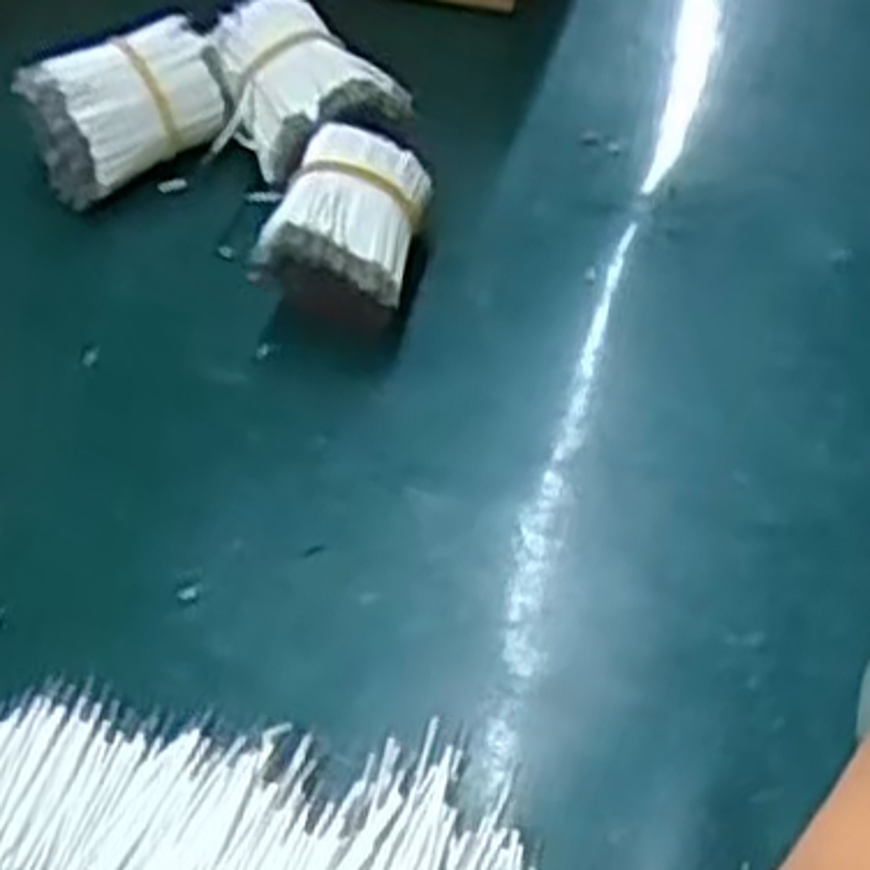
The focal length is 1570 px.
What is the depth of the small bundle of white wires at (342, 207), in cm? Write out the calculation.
Edges: (354, 124), (307, 294)
Physical size ≈ 4.6 cm
Apparent size = sqrt((354 - 307)^2 + (294 - 124)^2) = 176 px
Depth = focal length * physical size / apparent size = 1570 * 4.6 / 176 = 41.0 cm
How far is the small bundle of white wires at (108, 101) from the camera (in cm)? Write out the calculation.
Edges: (34, 145), (217, 74)
Physical size ≈ 5.4 cm
Apparent size = sqrt((217 - 34)^2 + (145 - 74)^2) = 196 px
Depth = focal length * physical size / apparent size = 1570 * 5.4 / 196 = 43.3 cm
